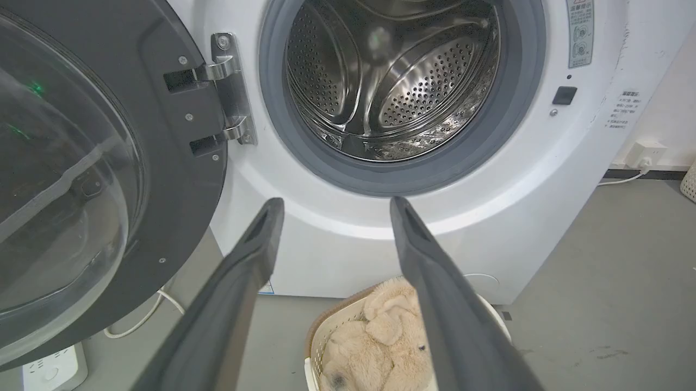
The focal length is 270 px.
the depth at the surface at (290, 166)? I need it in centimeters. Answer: roughly 43.1 centimeters
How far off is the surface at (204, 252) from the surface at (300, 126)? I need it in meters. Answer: roughly 0.539 meters
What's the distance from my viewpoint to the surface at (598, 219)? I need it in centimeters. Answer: roughly 83.0 centimeters
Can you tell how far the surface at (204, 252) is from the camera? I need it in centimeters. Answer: roughly 75.9 centimeters
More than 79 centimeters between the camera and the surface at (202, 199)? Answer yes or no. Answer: no
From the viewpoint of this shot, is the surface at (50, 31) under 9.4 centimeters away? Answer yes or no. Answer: no
